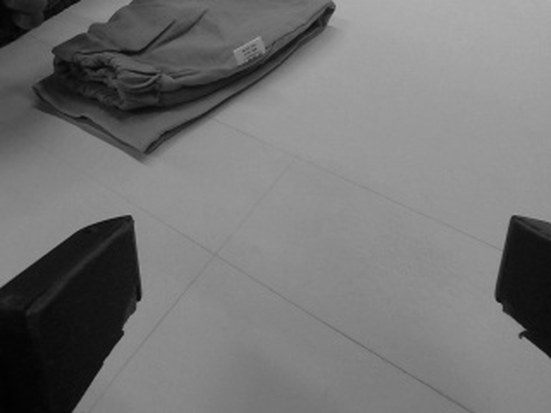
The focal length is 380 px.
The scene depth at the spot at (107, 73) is 28.2 centimetres.
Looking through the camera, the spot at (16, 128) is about 30.4 centimetres away.
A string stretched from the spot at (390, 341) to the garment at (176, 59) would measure 26.6 centimetres.
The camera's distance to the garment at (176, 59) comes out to 31.0 centimetres.
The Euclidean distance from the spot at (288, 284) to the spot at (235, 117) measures 14.6 centimetres.
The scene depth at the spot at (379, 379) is 18.5 centimetres.
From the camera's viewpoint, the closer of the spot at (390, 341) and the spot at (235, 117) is the spot at (390, 341).
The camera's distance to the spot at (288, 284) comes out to 21.6 centimetres.
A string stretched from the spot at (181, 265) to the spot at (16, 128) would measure 19.8 centimetres.
